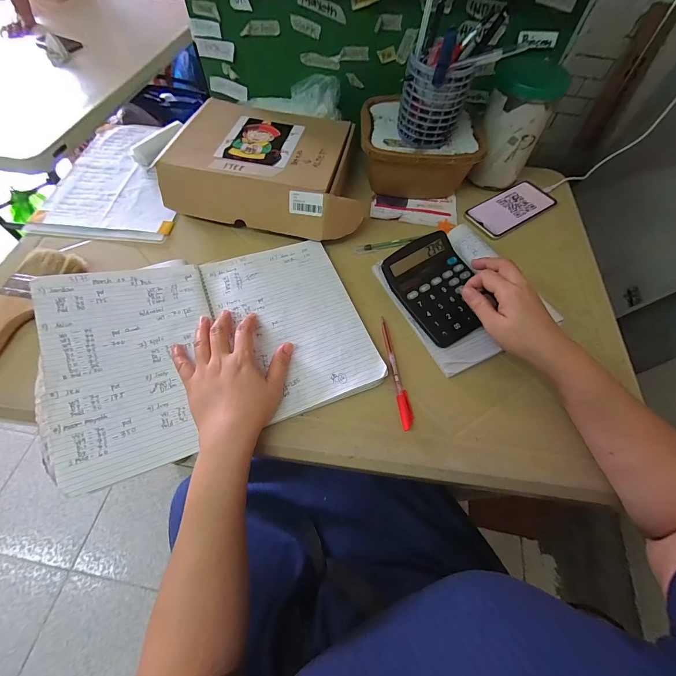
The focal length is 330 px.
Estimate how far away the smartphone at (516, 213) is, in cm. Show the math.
Edge pixels: (477, 228), (543, 190)
Actual span across the view ≈ 12.9 cm
Span in the image = √((543 − 477)² + (228 − 190)²) = 76 px
Distance from the camera = focal length × actual span ÷ span in the image = 330 × 12.9 ÷ 76 = 56.0 cm
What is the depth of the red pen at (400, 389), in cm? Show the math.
Edge pixels: (384, 319), (408, 431)
Actual span across the view ≈ 14.4 cm
Span in the image = √((408 − 384)² + (431 − 319)²) = 115 px
Distance from the camera = focal length × actual span ÷ span in the image = 330 × 14.4 ÷ 115 = 41.3 cm
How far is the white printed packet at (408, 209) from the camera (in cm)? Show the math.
Edge pixels: (369, 211), (456, 211)
Actual span across the view ≈ 15.1 cm
Span in the image = 456 − 369 = 87 px
Distance from the camera = focal length × actual span ÷ span in the image = 330 × 15.1 ÷ 87 = 57.3 cm
